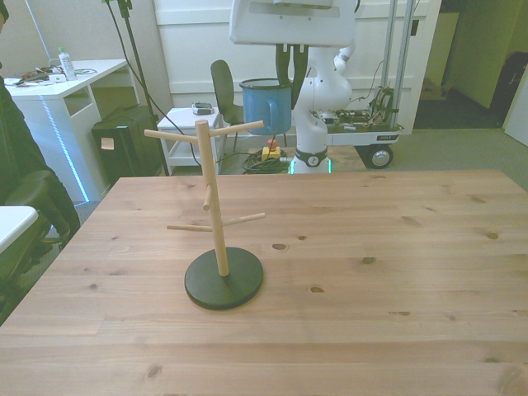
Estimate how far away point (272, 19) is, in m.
0.490
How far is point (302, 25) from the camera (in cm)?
49.9
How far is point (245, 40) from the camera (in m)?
0.495
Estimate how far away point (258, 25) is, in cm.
49.0
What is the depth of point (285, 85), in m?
0.530
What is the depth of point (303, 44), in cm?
51.0
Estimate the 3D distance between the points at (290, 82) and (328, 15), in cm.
11.4
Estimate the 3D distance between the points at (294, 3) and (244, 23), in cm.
8.1
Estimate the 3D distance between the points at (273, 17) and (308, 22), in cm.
5.6
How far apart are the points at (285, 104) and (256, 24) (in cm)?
12.8
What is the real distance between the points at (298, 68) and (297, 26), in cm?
6.0
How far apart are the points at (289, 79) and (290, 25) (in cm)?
7.7
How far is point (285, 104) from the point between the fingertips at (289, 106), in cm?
1.0
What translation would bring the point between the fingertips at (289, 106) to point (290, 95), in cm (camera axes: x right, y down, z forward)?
0.0, -1.5, -1.6
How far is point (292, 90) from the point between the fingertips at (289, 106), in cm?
2.8
